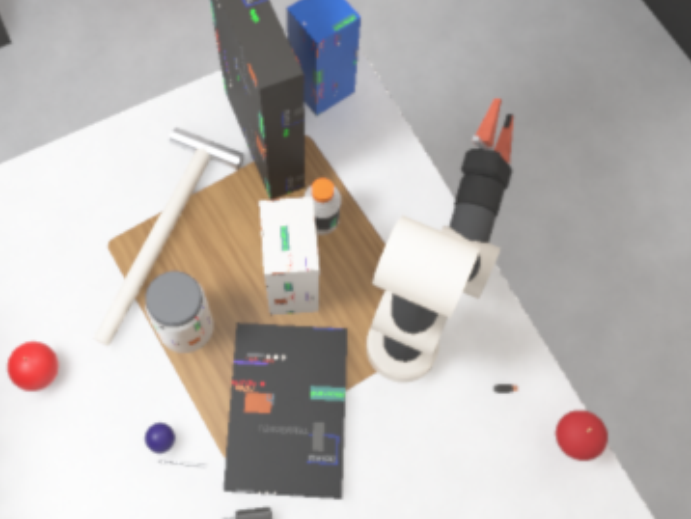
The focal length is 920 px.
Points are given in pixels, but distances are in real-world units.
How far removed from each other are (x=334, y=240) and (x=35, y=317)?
42.8 cm

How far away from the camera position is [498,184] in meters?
1.20

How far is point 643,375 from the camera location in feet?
7.22

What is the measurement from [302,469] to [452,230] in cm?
35.6

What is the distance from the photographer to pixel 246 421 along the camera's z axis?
3.909ft

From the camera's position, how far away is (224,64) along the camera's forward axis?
1.25 meters

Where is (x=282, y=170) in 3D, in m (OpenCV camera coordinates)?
(-0.086, -0.121, 1.243)

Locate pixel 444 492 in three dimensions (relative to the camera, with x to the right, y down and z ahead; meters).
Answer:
(0.121, 0.289, 1.186)

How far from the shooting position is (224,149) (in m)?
1.31

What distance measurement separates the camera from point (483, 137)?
1.20m

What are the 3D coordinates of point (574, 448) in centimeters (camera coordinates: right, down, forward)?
(27.4, 22.7, 116.5)

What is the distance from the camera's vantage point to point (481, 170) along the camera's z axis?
3.927 feet

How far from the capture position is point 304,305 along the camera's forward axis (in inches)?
48.43

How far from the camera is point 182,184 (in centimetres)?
129.3
